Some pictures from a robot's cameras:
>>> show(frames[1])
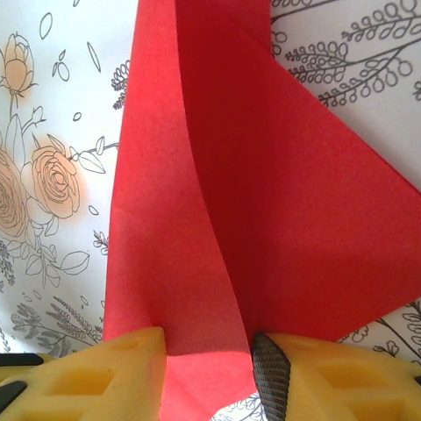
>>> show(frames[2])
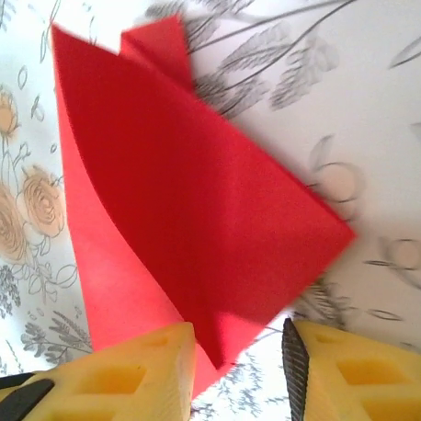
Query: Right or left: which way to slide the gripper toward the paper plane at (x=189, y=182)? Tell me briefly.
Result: Going by the photo, left.
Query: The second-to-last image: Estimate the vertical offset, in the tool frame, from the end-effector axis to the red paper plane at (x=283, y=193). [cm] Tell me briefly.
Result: I'd say 4.5 cm up.
